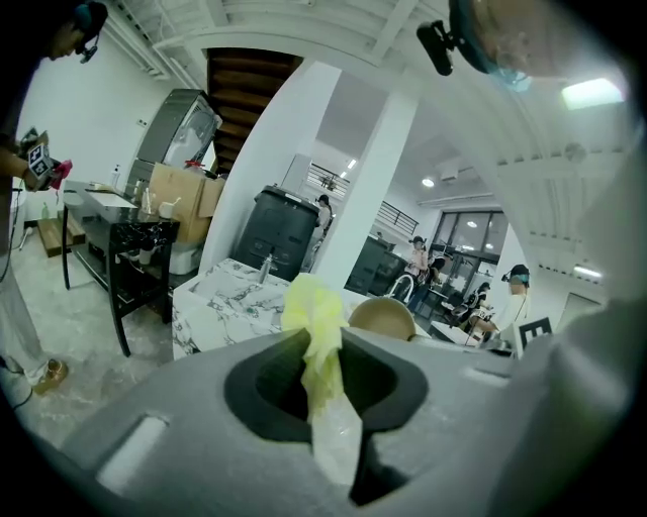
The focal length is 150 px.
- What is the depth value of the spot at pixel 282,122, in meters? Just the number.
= 1.113
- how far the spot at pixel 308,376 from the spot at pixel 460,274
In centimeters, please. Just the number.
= 673.4
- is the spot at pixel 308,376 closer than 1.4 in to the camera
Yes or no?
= No
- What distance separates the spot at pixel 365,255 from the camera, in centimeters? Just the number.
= 137.9
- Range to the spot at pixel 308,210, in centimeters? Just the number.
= 121.1
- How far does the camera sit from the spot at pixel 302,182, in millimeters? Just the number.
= 2396
